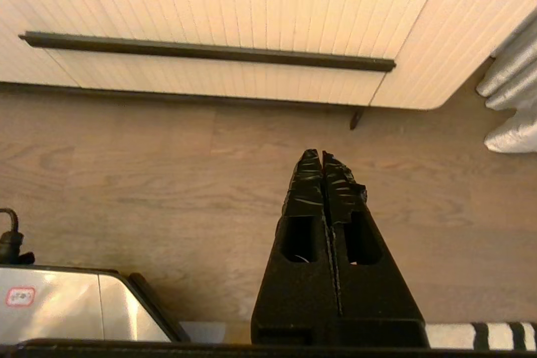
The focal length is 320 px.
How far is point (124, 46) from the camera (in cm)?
50.8
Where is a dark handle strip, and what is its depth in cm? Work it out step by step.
Pixel: (44, 40)
Opposite edges: (20, 38), (394, 67)
Size in the image = √((394 - 20)² + (67 - 38)²) = 375 px
Real size ≈ 60.3 cm
Distance = focal length × real size / size in the image = 320 × 60.3 / 375 = 51.5 cm
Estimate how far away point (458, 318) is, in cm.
65.8
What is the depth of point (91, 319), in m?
0.414
